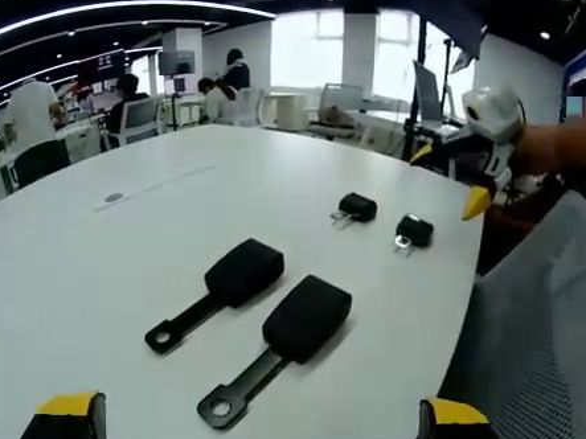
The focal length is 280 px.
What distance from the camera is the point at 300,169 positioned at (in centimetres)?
60.2

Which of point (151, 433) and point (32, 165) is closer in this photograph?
point (151, 433)

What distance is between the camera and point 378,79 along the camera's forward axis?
3.872m

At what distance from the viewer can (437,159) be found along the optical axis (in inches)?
16.59

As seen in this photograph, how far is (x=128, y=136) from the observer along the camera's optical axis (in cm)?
180.6

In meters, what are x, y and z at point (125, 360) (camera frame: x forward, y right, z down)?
(0.180, -0.139, 0.113)

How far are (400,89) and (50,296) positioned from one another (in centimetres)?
452.3

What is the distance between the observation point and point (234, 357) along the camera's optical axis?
0.199 m

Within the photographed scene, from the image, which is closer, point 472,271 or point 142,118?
point 472,271

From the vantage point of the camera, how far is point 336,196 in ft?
1.606

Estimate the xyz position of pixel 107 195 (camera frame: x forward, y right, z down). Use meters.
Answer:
(0.476, -0.368, -0.063)

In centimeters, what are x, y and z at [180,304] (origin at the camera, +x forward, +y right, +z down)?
(24.4, -10.8, 8.0)

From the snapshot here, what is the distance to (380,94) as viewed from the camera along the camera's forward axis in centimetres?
393.6

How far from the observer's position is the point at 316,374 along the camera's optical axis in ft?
0.630

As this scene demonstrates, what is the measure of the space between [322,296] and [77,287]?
273 millimetres

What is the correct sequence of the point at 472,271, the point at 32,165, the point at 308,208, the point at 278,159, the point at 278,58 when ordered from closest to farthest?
the point at 472,271, the point at 308,208, the point at 278,159, the point at 32,165, the point at 278,58

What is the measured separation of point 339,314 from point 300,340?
1.68 inches

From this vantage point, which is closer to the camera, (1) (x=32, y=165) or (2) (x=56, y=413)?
(2) (x=56, y=413)

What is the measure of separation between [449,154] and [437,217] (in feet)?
0.388

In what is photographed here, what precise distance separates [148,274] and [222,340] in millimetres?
129

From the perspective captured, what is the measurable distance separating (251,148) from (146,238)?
471mm

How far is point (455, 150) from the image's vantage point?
0.395 m

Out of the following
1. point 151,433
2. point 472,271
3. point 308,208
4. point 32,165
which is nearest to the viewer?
point 151,433
